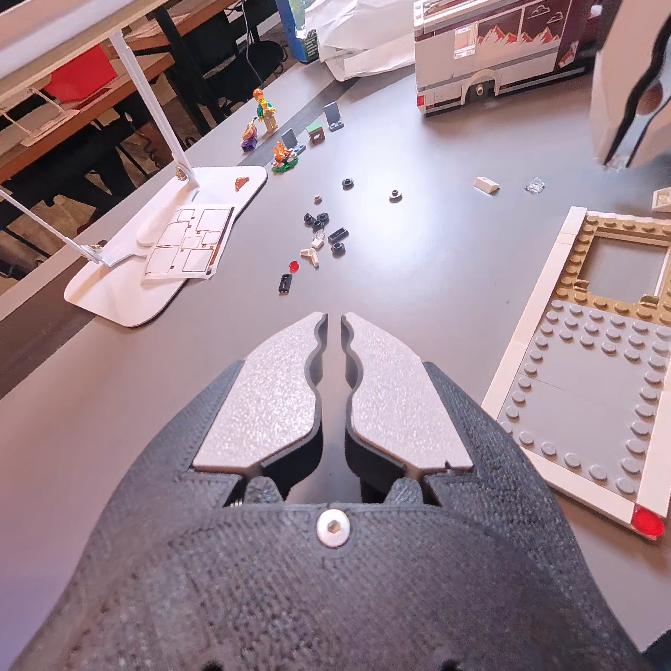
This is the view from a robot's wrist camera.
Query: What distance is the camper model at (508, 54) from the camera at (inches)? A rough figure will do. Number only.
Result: 9
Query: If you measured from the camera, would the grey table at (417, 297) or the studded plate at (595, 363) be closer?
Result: studded plate
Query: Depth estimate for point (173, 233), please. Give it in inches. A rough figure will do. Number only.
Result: 11
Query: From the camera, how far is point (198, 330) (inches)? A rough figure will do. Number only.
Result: 9
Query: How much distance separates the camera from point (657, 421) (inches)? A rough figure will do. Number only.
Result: 5
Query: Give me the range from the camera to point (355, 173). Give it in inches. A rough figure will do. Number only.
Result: 11
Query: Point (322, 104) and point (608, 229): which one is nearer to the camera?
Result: point (608, 229)
